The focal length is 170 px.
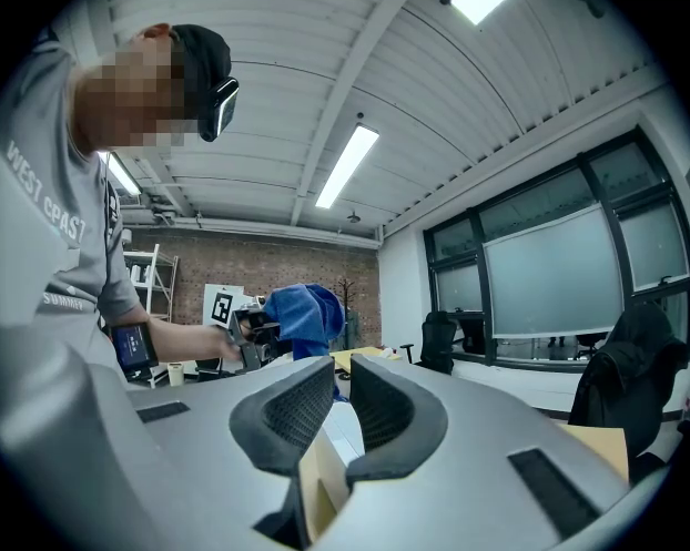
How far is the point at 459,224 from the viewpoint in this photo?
7.741ft

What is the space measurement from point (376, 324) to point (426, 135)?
10.391 feet

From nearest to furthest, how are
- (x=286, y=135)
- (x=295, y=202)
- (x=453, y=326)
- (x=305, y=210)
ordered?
(x=286, y=135) < (x=453, y=326) < (x=295, y=202) < (x=305, y=210)

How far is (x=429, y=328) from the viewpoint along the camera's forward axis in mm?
2145

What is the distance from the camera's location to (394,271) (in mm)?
3213

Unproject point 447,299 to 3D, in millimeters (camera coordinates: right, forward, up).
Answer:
(1650, 2452, -393)

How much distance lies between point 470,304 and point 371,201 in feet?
7.210

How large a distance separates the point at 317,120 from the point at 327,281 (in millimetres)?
2467

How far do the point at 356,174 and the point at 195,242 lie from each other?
2900 millimetres

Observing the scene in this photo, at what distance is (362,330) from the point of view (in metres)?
3.090

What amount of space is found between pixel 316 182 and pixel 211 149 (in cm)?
138.9

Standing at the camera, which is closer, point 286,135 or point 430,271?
point 286,135

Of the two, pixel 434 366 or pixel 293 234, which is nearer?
pixel 434 366

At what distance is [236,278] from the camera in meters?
2.551

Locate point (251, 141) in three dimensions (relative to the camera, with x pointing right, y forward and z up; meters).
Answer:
(-0.995, 1.365, 1.435)

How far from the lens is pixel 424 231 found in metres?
2.829

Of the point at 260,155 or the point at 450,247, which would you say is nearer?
the point at 260,155

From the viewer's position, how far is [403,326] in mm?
2864

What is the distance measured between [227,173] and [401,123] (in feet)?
7.054

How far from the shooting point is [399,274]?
3.050 m

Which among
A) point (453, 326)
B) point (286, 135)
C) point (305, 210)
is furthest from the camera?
point (305, 210)

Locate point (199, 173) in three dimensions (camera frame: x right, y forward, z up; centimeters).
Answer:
(-194.3, 160.2, 136.6)

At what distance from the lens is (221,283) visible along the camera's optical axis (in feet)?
7.986
